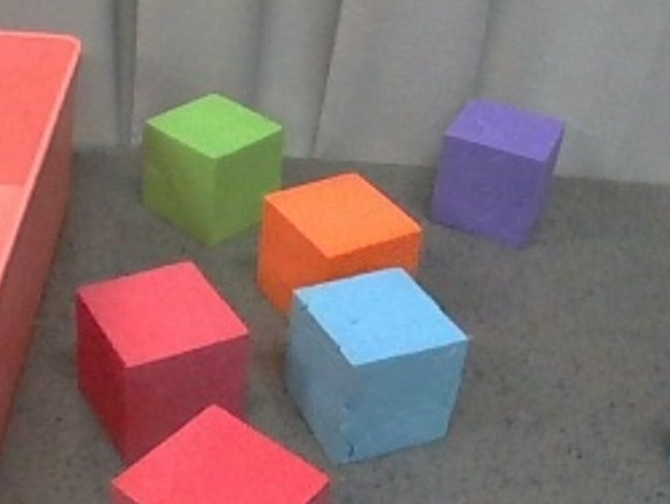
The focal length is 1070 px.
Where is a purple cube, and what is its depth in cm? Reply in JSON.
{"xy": [499, 151], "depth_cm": 63.1}
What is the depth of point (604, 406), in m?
0.536
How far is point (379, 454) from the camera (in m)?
0.497
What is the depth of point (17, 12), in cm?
68.5
